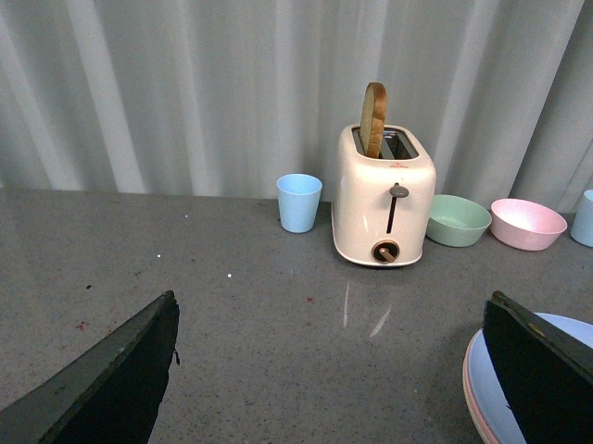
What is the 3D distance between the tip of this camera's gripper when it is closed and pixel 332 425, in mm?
300

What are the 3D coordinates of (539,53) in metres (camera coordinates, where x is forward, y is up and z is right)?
(0.563, 0.268, 0.374)

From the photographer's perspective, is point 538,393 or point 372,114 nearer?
point 538,393

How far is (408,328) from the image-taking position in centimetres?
45.7

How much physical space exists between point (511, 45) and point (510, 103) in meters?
0.09

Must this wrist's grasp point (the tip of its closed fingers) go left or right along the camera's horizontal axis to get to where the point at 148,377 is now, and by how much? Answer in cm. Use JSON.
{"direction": "left", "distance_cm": 4.2}

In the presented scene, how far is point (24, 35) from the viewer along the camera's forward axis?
1.987 ft

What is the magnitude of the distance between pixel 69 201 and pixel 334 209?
0.53 metres

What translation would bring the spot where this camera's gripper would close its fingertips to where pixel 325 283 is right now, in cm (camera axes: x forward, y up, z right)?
(42.6, -5.8, 3.3)

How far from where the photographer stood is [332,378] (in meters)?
0.39

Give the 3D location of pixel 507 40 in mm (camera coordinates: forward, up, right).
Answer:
(589, 302, 340)

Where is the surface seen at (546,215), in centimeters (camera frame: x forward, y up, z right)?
(64.5, 2.0, 44.0)

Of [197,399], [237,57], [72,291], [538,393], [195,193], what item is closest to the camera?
[538,393]

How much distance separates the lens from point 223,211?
703 mm

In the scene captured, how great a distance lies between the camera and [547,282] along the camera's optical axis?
54.0cm

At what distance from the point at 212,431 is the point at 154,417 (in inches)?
11.69

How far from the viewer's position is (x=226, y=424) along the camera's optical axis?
13.73 inches

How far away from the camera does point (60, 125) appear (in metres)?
0.70

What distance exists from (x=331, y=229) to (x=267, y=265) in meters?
0.15

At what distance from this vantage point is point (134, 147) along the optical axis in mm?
702

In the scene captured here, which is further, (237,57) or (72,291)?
(237,57)

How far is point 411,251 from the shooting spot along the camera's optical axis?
0.54 m

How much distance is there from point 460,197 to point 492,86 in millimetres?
217

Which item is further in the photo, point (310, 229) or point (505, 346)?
point (310, 229)

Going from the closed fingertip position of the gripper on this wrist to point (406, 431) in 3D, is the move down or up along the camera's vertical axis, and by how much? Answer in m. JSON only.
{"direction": "down", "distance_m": 0.171}

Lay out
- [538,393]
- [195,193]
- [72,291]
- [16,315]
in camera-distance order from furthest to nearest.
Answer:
1. [195,193]
2. [72,291]
3. [16,315]
4. [538,393]

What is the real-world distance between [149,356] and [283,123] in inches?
24.29
